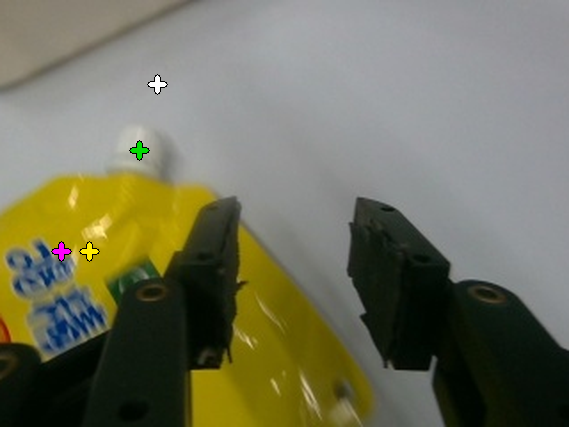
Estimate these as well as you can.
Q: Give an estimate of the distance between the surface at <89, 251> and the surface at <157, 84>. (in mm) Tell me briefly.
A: Close to 96 mm.
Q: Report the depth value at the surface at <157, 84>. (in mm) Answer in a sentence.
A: I'd estimate 192 mm.
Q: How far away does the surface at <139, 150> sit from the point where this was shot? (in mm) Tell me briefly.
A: 164 mm or so.
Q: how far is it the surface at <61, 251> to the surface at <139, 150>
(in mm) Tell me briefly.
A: Looks like 53 mm.
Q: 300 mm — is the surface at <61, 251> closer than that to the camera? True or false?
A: True.
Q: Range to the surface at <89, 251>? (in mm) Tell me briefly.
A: Close to 138 mm.
